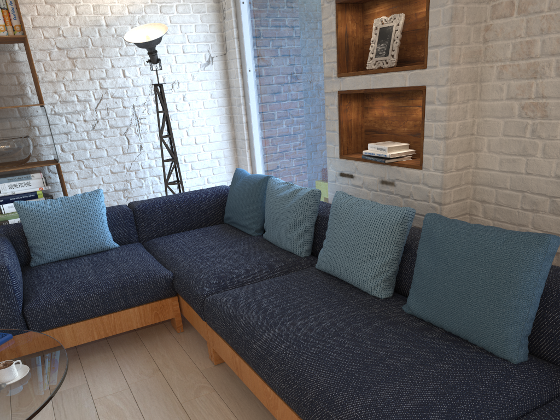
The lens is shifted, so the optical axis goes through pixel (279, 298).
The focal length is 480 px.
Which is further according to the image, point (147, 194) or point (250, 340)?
point (147, 194)

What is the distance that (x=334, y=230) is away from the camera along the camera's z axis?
2318 mm

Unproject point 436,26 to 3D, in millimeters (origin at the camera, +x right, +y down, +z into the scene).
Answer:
(659, -1149, 2011)

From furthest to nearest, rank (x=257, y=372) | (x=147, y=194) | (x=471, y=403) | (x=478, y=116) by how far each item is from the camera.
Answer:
(x=147, y=194) → (x=478, y=116) → (x=257, y=372) → (x=471, y=403)

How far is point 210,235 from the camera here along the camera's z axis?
3265 mm

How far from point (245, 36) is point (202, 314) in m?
2.71

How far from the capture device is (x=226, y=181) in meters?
4.60

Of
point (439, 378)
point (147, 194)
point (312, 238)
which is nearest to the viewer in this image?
point (439, 378)

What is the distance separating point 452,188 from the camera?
7.33 feet

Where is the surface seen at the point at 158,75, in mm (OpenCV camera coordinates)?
(-1020, -1884, 4015)

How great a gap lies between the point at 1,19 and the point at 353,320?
3114 mm

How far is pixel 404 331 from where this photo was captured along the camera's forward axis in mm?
1804

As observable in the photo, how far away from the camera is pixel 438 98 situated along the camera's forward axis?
82.6 inches

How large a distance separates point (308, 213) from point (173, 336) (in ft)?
3.55

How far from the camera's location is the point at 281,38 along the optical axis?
3543 millimetres

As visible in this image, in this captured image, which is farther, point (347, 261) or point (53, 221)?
point (53, 221)

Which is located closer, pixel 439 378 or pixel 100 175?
pixel 439 378

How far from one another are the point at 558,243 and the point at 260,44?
3.18 meters

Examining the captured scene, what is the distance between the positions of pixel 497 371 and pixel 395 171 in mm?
1290

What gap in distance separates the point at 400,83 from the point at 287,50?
1576 mm

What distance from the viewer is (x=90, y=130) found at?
3901mm

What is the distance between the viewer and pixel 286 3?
133 inches

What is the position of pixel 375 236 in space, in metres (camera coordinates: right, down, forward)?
(0.42, -0.27, 2.08)
